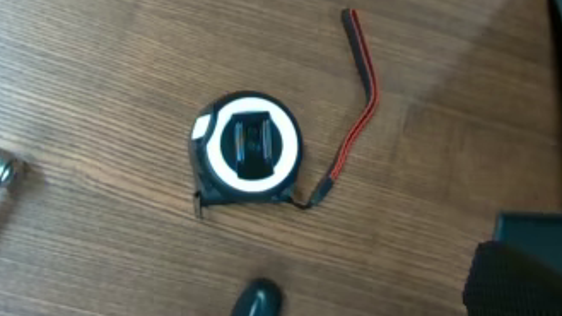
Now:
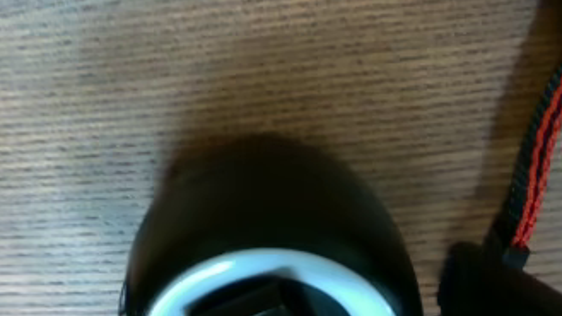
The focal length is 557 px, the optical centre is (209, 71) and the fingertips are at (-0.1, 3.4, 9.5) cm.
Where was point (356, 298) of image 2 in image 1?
[287, 125]
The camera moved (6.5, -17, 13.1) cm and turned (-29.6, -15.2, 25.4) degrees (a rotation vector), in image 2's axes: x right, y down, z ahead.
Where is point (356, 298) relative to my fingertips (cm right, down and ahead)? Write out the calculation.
Match in image 1: (287, 125)
Lens distortion: small
Without the rotation = (287, 125) rotated by (29.6, 15.2, -25.4) degrees = (411, -265)
Parallax in y = -265 - 298 = -563 px
Pixels from centre = -265 - 71 = -336 px
Depth = (focal length * move down - pixels from centre * move ahead) / parallax = (557 * (-17) - (-336) * 13.1) / (-563) = (-9469 - (-4401.6)) / (-563) = -5067.4 / (-563) = 9.0 cm
Right of the camera = (x - centre x) * depth / focal length = (356 - 209) * 9.0 / 557 = 2.4 cm
Down from the camera = (y - centre y) * depth / focal length = (298 - 71) * 9.0 / 557 = 3.7 cm
Offset = (right, down, depth) - fingertips = (2.4, 3.7, 9.0) - (-0.1, 3.4, 9.5) = (2.5, 0.3, -0.5) cm
Between the fingers? maybe
